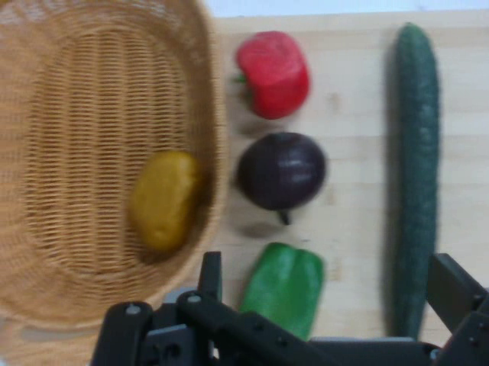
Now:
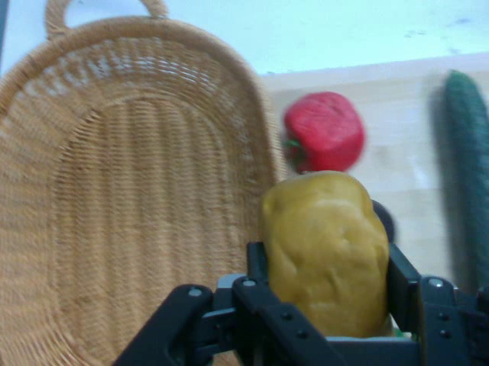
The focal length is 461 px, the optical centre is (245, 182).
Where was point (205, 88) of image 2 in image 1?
[170, 24]
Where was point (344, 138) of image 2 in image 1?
[285, 76]
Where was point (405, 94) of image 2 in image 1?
[365, 44]
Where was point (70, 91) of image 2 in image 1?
[48, 17]
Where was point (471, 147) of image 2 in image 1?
[412, 96]
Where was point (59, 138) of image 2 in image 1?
[37, 62]
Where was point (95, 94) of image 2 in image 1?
[71, 23]
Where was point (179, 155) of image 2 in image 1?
[142, 86]
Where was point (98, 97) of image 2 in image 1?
[74, 25]
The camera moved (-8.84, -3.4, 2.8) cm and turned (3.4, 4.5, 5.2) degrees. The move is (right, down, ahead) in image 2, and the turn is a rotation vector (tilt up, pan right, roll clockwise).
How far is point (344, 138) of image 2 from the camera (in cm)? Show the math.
Match in image 1: (285, 76)
Lens distortion: small
With the camera's turn undone = (285, 76) rotated by (-3.4, -4.5, -5.2) degrees = (240, 103)
Disparity in x = 240 - 344 = -104 px
Pixels from centre = 240 - 245 = -5 px
Depth = (focal length * move right - pixels from centre * move ahead) / disparity = (461 * (-8.84) - (-5) * 2.8) / (-104) = (-4075.24 - (-14)) / (-104) = -4061.24 / (-104) = 39.1 cm
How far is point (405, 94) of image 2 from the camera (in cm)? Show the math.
Match in image 1: (365, 44)
Lens distortion: small
With the camera's turn undone = (365, 44) rotated by (-3.4, -4.5, -5.2) degrees = (314, 67)
Disparity in x = 314 - 405 = -91 px
Pixels from centre = 314 - 245 = 69 px
Depth = (focal length * move right - pixels from centre * move ahead) / disparity = (461 * (-8.84) - 69 * 2.8) / (-91) = (-4075.24 - 193.2) / (-91) = -4268.44 / (-91) = 46.9 cm
